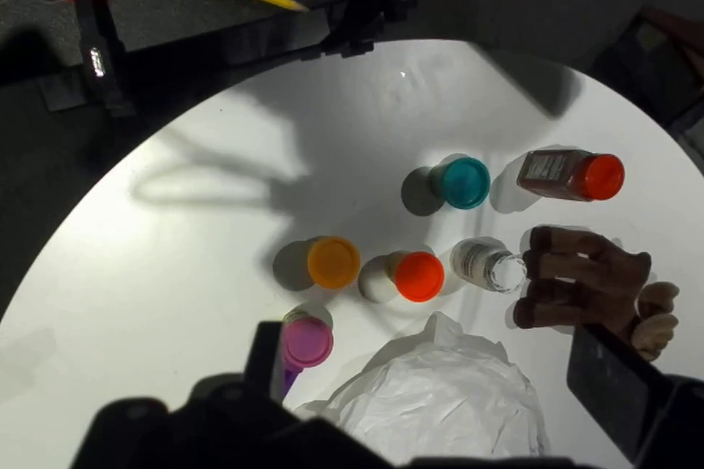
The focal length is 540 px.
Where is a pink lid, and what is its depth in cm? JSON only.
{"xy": [304, 339], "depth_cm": 51.6}
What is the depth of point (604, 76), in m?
1.397
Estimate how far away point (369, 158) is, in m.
0.553
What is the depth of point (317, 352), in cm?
52.1
